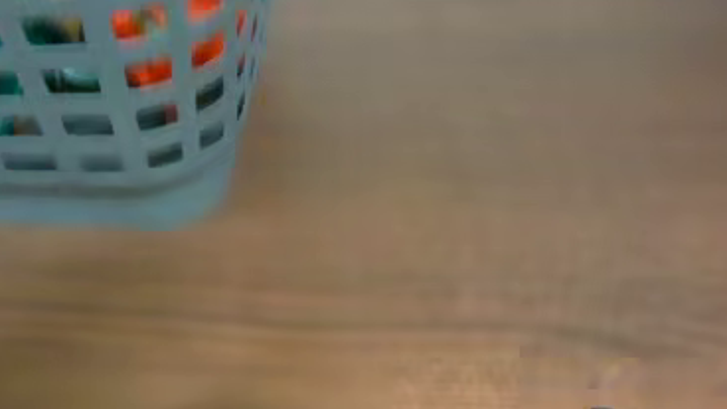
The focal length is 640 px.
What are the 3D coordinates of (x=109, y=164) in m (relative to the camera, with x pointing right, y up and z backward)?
(-0.113, 0.018, -0.273)

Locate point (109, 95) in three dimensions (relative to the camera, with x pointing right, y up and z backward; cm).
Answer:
(-9.9, 4.3, -23.8)

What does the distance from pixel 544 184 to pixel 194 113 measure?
0.618 feet

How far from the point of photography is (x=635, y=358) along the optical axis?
10.90 inches

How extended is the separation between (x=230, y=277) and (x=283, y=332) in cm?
4.1

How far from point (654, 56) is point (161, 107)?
33.7 cm

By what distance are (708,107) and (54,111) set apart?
36.1cm

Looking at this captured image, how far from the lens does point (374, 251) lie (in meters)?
0.314

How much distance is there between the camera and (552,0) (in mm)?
506

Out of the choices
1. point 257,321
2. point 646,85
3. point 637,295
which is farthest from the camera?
point 646,85

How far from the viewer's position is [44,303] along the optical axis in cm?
28.2

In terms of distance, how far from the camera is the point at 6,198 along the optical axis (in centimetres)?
30.1

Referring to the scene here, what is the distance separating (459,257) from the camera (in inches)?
12.31

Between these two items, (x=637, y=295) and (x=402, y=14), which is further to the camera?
(x=402, y=14)

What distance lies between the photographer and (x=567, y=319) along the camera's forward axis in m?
0.290

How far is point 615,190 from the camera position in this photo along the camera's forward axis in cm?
35.2

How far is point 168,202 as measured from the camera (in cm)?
30.6

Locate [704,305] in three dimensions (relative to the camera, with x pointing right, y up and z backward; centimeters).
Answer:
(14.3, -4.3, -29.8)

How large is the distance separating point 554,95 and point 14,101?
0.308 m

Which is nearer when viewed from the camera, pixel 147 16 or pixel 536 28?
pixel 147 16

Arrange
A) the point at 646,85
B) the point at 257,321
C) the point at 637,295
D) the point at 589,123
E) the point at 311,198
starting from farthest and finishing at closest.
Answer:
the point at 646,85 → the point at 589,123 → the point at 311,198 → the point at 637,295 → the point at 257,321

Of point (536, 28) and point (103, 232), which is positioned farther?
point (536, 28)

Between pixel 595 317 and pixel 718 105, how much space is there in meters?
0.190
